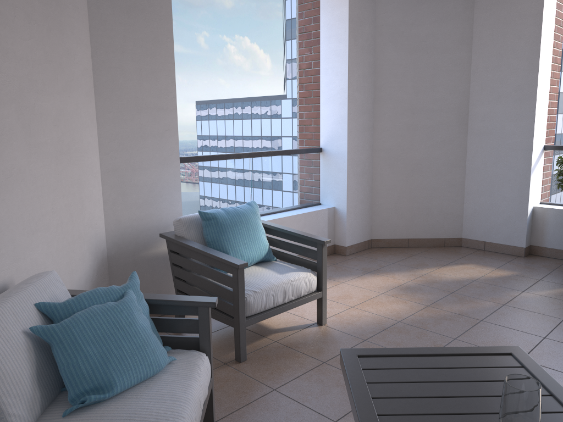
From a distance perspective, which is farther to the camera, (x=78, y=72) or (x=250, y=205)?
(x=250, y=205)

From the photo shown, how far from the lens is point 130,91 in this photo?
10.3 feet

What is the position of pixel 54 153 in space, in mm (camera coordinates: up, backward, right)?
(288, -2446, -1138)

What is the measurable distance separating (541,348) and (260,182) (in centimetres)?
261

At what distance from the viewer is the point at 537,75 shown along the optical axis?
4.58 m

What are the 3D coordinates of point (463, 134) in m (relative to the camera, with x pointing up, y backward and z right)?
(0.80, -5.12, 1.91)

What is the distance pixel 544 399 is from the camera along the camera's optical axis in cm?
157

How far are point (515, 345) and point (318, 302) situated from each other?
1.24 metres

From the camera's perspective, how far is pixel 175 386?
179 cm

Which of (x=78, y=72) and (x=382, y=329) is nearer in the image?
(x=78, y=72)

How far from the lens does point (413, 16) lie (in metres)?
4.91

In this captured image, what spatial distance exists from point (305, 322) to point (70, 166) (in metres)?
1.81

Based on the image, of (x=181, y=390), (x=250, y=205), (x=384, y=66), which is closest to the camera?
(x=181, y=390)

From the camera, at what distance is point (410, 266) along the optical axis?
4621 millimetres

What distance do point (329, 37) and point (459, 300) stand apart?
2773 millimetres

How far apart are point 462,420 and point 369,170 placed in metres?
3.85

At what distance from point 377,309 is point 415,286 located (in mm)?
647

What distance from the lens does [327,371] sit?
2.69m

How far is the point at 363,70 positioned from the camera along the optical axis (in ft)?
16.0

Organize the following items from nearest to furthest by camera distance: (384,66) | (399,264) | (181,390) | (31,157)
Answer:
(181,390), (31,157), (399,264), (384,66)

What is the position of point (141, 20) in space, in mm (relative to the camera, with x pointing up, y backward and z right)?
(1228, -3142, -902)

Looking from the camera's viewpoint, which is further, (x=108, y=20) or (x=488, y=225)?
(x=488, y=225)

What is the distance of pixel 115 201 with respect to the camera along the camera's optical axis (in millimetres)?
3158
